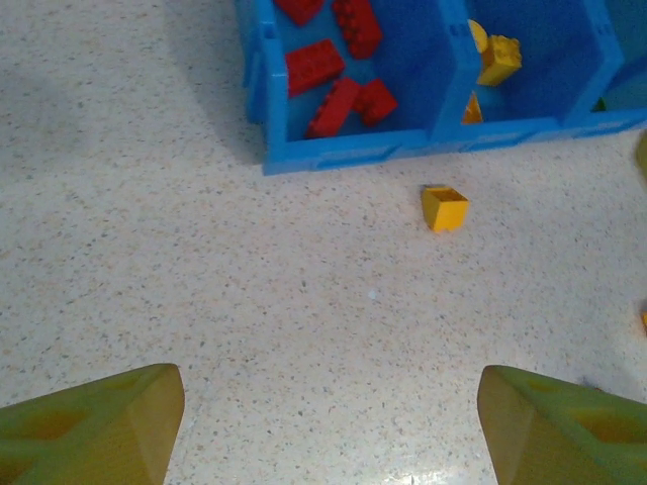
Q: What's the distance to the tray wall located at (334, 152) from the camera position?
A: 31 centimeters
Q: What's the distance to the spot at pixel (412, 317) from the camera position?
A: 36 centimeters
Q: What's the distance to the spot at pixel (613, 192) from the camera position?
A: 46 centimeters
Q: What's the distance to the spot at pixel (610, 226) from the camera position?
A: 45 centimeters
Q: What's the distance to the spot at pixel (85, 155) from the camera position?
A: 31 centimeters
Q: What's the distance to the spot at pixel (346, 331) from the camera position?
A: 34 centimeters
